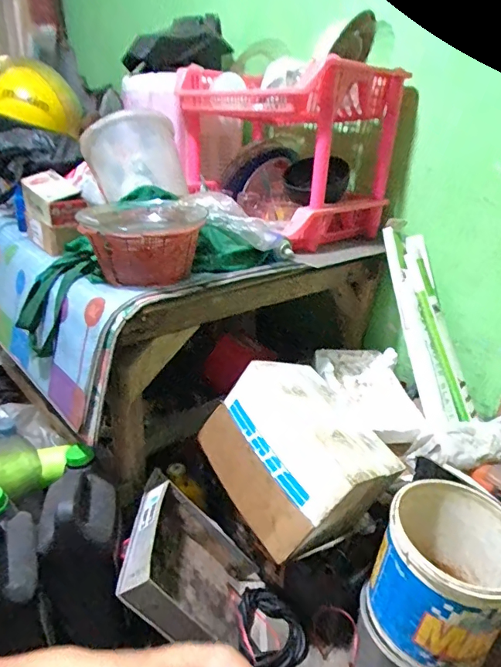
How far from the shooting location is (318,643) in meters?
0.787

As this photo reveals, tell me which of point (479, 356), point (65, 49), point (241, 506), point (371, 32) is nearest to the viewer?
point (241, 506)

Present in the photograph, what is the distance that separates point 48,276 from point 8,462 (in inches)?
12.96

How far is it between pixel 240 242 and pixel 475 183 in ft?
1.693

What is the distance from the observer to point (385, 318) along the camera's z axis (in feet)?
3.869

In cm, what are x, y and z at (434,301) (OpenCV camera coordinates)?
(40.6, -7.1, 97.3)

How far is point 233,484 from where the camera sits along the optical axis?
724 millimetres

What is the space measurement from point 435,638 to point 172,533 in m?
0.424

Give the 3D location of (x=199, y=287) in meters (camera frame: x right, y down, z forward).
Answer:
(-0.085, -0.076, 0.731)

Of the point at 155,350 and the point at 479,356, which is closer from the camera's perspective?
the point at 155,350

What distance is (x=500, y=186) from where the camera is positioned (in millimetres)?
889

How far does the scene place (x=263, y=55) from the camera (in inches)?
41.05

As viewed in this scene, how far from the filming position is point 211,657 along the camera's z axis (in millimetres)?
235

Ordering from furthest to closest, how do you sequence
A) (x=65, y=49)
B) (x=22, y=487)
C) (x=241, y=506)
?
(x=65, y=49) > (x=22, y=487) > (x=241, y=506)

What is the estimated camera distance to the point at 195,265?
0.785 m

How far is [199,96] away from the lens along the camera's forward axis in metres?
0.972

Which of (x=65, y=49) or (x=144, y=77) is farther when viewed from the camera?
(x=65, y=49)

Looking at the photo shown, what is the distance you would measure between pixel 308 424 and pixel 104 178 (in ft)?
2.160

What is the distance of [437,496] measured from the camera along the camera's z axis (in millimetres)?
709

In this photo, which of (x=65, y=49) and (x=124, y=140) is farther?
(x=65, y=49)

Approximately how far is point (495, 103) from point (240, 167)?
0.545 metres

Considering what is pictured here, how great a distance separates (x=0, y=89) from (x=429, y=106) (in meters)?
0.936

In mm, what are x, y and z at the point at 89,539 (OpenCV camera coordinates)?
(-244, 312, 667)
